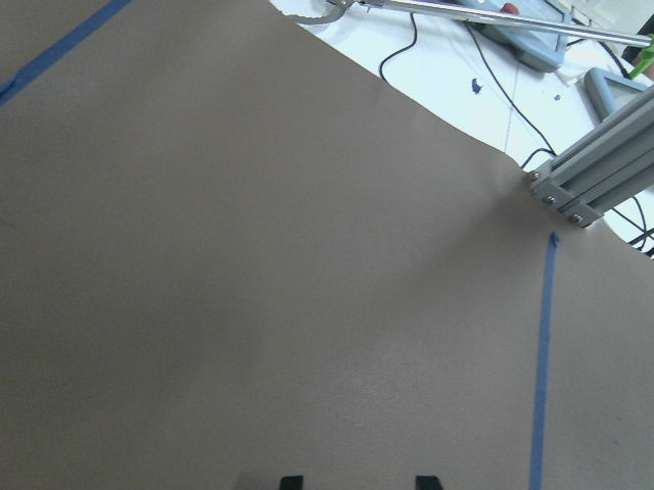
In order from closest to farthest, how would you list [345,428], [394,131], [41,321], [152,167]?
[41,321]
[345,428]
[152,167]
[394,131]

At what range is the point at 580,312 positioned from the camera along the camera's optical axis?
0.40m

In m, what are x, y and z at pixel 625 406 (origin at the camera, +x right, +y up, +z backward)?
(0.233, -0.124, -0.369)

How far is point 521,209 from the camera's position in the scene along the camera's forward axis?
1.398 feet

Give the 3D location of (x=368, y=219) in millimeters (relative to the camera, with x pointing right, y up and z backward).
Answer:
(30, 20, -346)

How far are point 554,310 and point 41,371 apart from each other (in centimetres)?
35.7

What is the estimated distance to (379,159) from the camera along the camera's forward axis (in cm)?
38.1

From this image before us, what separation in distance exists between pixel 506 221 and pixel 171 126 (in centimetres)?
28.1

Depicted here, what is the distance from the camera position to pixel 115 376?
0.760 ft

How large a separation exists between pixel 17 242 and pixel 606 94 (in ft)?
2.91

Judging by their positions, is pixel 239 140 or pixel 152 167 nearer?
pixel 152 167

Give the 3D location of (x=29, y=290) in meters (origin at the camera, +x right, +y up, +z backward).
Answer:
(-0.146, -0.021, -0.233)

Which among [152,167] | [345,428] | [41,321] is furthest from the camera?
[152,167]

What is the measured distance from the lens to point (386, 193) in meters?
0.37

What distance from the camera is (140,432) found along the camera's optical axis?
8.86 inches

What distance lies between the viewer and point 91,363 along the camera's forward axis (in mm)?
229

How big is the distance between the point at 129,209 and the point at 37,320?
0.08 meters

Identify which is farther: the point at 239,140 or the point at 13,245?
the point at 239,140

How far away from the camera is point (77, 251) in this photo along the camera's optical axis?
0.25 meters

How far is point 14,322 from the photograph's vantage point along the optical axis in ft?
0.73

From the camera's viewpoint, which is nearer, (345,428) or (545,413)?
(345,428)

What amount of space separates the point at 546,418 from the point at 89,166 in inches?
13.34

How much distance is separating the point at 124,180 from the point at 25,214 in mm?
55
